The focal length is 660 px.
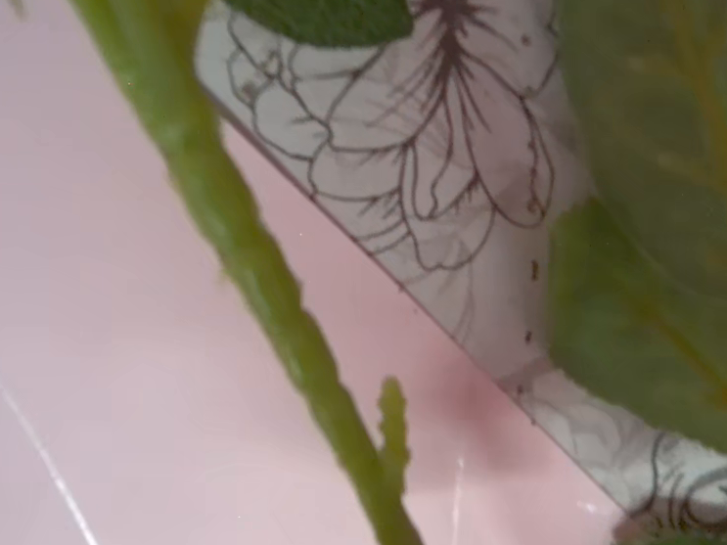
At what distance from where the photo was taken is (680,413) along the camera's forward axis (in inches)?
3.57

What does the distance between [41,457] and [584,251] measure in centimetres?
9.3

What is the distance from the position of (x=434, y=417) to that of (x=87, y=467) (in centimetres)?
5.8

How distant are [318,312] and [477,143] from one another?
0.035 meters

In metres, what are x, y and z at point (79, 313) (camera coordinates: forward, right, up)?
(0.111, -0.042, -0.006)

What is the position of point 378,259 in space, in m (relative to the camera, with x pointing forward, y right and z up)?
(0.103, 0.003, 0.002)

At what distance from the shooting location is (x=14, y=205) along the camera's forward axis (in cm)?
10.7

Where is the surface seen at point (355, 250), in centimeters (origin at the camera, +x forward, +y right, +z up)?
(10.3, 0.0, 0.3)

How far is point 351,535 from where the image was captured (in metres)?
0.117

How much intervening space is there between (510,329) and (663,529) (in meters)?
0.047

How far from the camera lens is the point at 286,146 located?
0.100m

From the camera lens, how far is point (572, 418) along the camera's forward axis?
0.353 ft

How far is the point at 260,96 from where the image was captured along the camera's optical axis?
0.099m

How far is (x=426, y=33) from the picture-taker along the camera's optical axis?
94 millimetres

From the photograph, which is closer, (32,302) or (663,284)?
(663,284)

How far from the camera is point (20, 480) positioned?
0.120 m

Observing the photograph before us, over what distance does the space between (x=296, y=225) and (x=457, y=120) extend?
0.028 m

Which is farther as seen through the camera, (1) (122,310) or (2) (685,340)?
(1) (122,310)

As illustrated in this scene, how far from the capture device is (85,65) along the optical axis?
0.100 m

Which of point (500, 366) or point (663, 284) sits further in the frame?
point (500, 366)
